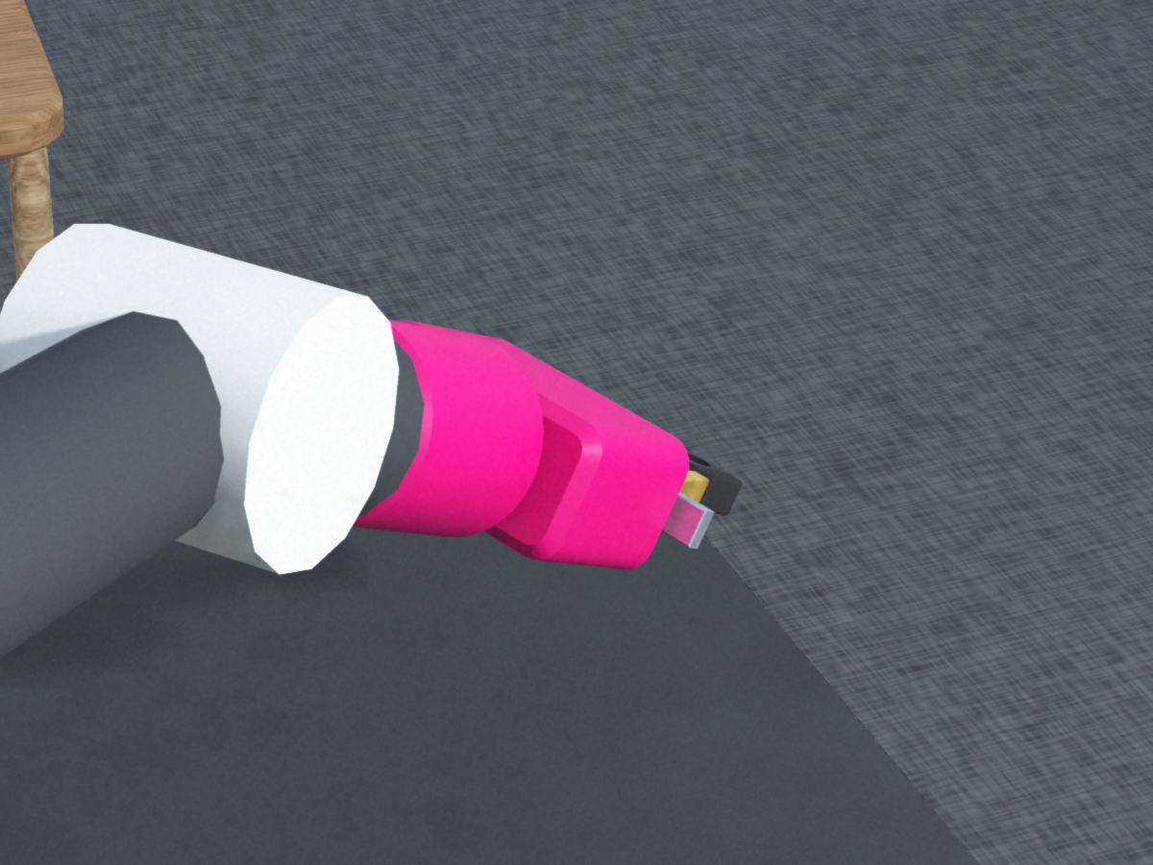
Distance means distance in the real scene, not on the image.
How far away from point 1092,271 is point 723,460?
0.473 metres

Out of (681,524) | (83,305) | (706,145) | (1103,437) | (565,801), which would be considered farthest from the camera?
(706,145)

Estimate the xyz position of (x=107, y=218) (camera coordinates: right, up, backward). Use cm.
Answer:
(-42.9, 19.6, -331.4)

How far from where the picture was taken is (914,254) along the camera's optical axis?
326.9 cm

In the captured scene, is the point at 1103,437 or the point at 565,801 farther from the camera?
the point at 1103,437

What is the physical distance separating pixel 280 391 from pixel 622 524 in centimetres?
19.5

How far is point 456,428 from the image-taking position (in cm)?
105.4

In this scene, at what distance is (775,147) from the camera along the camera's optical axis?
3448mm

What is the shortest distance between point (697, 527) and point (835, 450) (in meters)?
1.849

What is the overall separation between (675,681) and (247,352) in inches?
16.03

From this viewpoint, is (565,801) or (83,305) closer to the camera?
(83,305)

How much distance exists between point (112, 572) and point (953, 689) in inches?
72.22

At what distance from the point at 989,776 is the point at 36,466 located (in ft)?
5.903

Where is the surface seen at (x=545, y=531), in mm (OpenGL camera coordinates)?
(-9, -30, -1095)

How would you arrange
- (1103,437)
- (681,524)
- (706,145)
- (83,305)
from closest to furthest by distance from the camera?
(83,305) → (681,524) → (1103,437) → (706,145)

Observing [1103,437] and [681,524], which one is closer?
[681,524]

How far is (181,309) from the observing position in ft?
3.164

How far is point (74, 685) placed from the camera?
51.89 inches

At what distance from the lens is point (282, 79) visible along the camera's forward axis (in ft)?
11.695

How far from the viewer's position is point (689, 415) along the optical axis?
302.5 cm

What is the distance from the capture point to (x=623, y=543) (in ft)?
3.692

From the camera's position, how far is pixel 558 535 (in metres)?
1.096

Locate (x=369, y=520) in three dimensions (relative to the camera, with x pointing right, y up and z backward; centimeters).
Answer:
(-6.0, -2.6, -105.3)
